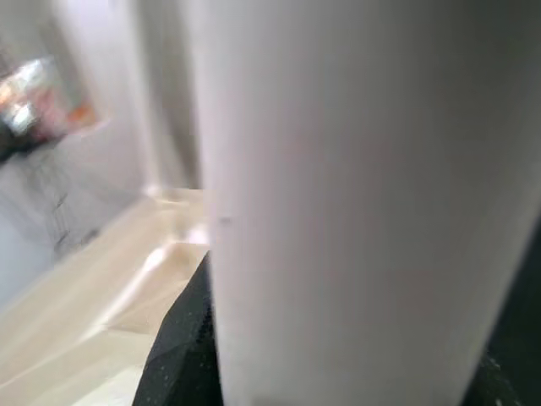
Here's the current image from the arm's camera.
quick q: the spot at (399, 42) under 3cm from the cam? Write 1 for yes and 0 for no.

0

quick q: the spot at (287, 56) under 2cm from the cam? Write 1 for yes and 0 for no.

0

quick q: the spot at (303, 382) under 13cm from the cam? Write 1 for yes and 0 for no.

1

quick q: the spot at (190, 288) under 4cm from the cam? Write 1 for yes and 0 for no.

0

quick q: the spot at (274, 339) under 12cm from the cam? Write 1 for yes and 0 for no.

1

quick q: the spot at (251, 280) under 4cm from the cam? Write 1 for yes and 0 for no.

0

